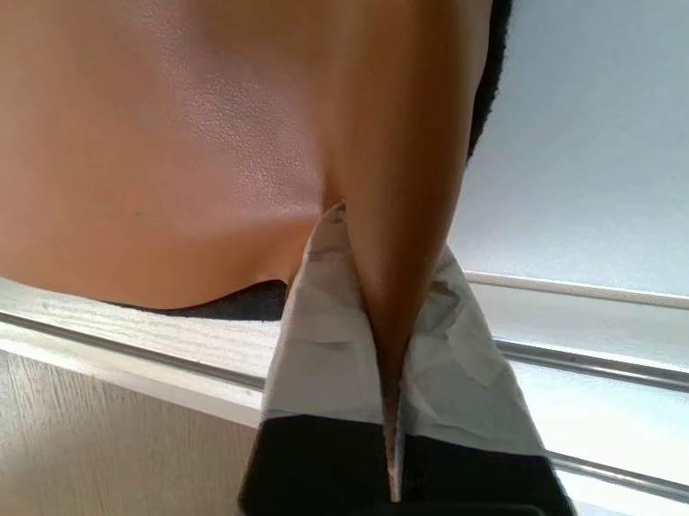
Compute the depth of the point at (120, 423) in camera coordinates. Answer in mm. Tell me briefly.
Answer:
The depth of the point at (120, 423) is 454 mm.
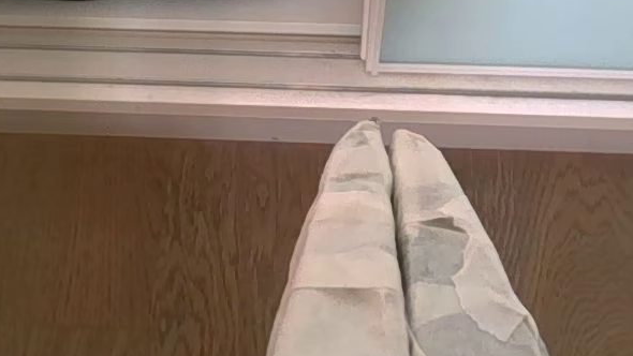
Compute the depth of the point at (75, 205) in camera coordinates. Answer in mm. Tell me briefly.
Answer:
The depth of the point at (75, 205) is 773 mm.
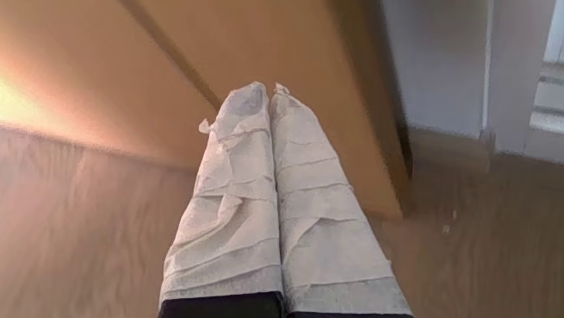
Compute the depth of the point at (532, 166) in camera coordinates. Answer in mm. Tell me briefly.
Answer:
The depth of the point at (532, 166) is 758 mm.
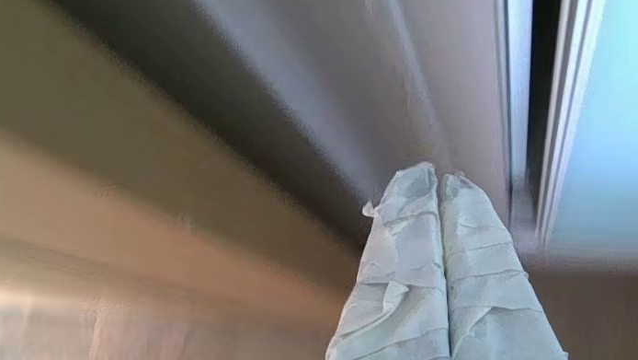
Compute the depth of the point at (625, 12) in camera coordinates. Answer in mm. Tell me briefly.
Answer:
The depth of the point at (625, 12) is 304 mm.
